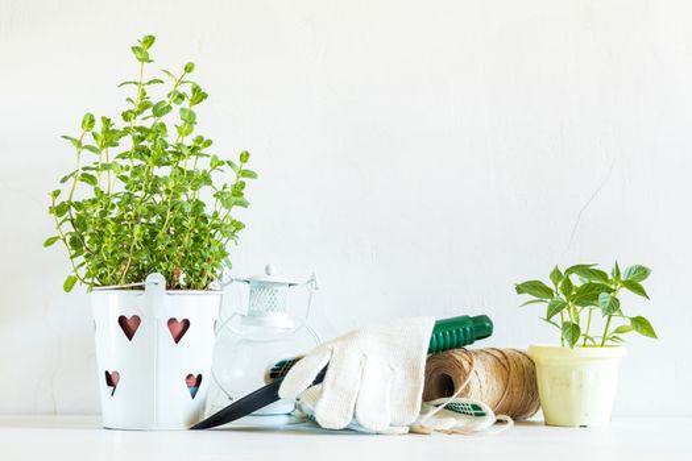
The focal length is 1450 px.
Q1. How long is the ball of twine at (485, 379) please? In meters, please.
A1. 0.11m

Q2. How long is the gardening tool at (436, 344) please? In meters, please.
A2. 0.31m

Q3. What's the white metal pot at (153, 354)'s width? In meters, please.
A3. 0.11m

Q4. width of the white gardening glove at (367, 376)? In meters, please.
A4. 0.09m

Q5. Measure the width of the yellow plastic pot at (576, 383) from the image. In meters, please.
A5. 0.09m

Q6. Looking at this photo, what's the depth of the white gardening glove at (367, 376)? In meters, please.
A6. 1.34m

